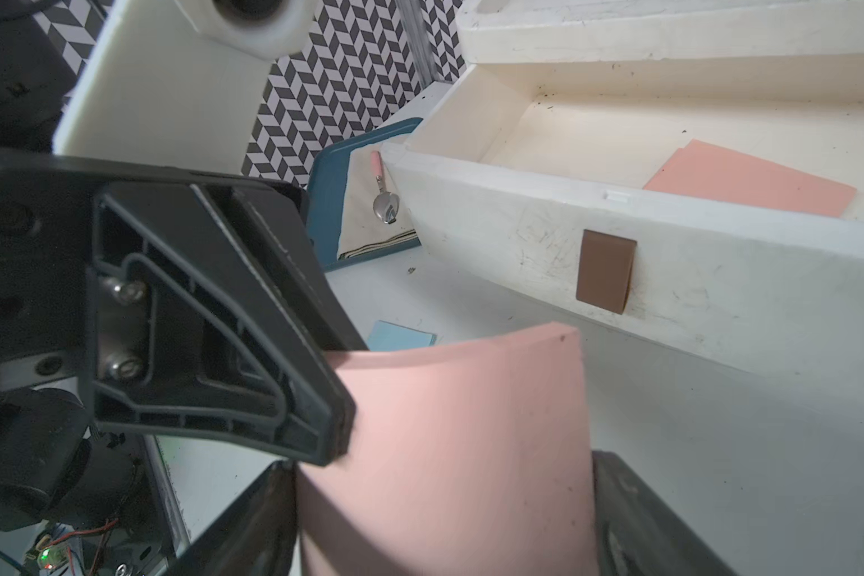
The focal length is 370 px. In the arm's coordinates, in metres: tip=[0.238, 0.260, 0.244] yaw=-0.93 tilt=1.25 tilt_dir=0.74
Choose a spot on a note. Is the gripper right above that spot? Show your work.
Note: pixel (464, 428)
Going straight down, the gripper lands at: (421, 469)
Gap right in the picture: about 0.016 m
Gap up in the picture: about -0.003 m
Picture right, in the arm's axes = (cos(yaw), sin(yaw)) = (cos(-0.93), sin(-0.93)) = (0.598, -0.802)
Picture up, in the arm's axes = (-sin(yaw), cos(yaw)) = (0.802, 0.598)
Move = gap right * picture right + gap up * picture up = 0.016 * (0.598, -0.802) + (-0.003) * (0.802, 0.598) = (0.007, -0.015) m
Target = tip + move = (0.238, 0.260) + (0.007, -0.015) = (0.245, 0.245) m
Length of the move = sqrt(0.007^2 + (-0.015)^2) = 0.017 m
Lined up (within 0.02 m)? 0.017 < 0.02, so yes
